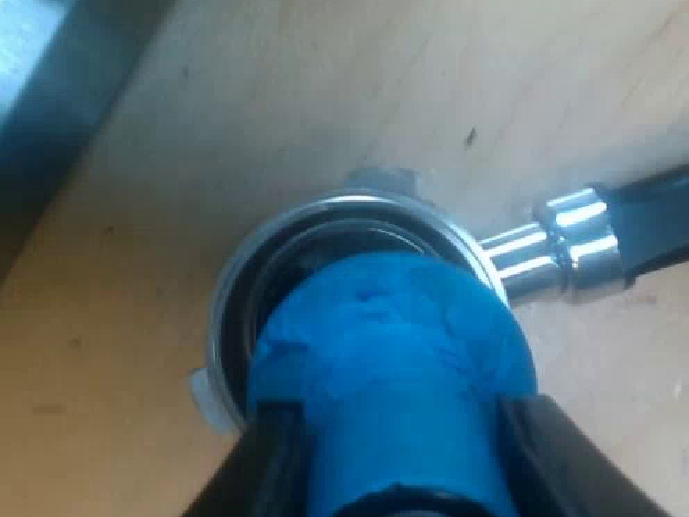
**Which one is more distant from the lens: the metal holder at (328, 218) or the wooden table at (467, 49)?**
The wooden table.

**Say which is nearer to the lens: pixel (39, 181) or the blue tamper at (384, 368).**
The blue tamper at (384, 368).

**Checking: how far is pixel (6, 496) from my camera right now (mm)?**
193 millimetres.

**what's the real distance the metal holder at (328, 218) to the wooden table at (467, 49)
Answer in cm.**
6.4 centimetres.

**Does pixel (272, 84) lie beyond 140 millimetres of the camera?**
Yep.

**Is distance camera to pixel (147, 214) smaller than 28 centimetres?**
Yep.

